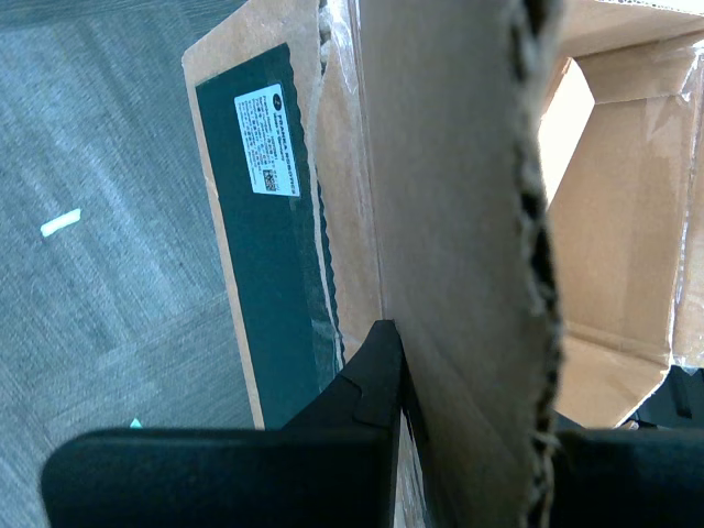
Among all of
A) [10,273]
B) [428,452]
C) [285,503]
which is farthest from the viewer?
[10,273]

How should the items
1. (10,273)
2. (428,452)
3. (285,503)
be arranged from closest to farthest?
(285,503)
(428,452)
(10,273)

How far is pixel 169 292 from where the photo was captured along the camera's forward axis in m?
0.290

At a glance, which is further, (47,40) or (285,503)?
(47,40)

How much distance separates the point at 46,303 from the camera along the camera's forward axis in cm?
25.4

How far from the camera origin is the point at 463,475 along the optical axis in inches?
2.42

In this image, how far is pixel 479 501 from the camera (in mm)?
56

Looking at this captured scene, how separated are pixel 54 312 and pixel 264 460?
11.31 inches

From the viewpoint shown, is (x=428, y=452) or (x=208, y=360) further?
(x=208, y=360)

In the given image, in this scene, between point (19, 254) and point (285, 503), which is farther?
point (19, 254)

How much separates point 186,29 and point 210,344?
221 millimetres

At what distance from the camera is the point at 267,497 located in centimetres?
3.4

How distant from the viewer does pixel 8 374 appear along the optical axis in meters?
0.246

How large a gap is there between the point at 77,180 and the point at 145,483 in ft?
0.940

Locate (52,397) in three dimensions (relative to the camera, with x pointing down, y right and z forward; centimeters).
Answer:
(7.9, -19.0, 25.7)

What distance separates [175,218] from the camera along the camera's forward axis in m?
0.290

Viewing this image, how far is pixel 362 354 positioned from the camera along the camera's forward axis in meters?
0.080

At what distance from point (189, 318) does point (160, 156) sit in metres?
0.112

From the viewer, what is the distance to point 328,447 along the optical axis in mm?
32

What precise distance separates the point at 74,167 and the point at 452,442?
0.287m

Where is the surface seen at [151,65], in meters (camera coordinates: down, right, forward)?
(-0.135, -0.140, 0.279)

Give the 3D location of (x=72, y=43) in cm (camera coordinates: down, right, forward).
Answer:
(-13.8, -17.7, 25.6)

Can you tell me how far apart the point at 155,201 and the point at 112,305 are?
0.239ft
